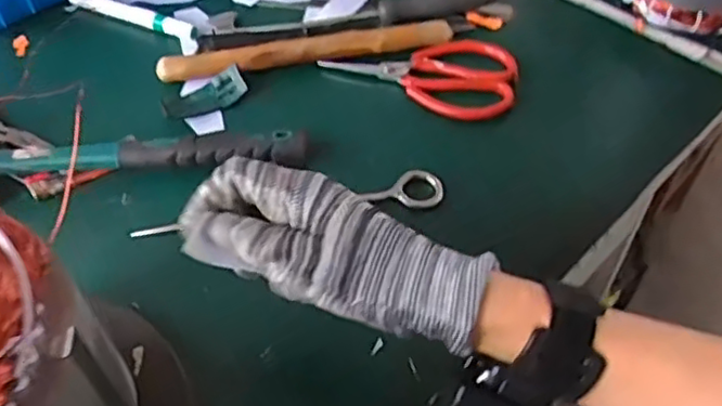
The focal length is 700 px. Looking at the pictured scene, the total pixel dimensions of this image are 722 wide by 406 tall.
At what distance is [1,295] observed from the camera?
10.39 inches

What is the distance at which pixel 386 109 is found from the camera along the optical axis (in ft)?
1.88

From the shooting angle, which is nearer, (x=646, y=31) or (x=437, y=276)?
(x=437, y=276)

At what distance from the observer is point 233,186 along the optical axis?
1.126 feet

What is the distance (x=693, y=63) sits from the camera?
0.59 metres

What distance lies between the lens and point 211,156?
1.686 feet

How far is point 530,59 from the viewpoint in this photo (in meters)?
0.59

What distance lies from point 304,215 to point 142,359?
0.17 m

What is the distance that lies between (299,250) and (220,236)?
0.04 meters

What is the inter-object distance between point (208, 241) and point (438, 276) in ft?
0.38

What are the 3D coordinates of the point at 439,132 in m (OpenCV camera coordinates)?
(0.063, -0.057, 0.568)

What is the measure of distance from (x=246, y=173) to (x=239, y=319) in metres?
0.15

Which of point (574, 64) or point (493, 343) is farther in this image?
point (574, 64)

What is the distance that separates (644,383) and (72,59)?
0.54m

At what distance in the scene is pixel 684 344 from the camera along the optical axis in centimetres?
32.4

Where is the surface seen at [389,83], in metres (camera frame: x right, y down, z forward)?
(0.023, -0.098, 0.577)

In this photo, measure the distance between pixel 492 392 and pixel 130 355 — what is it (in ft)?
0.71

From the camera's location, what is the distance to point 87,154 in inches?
20.15

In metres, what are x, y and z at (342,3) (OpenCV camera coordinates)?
(-0.018, -0.186, 0.651)

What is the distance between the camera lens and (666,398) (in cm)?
32.1
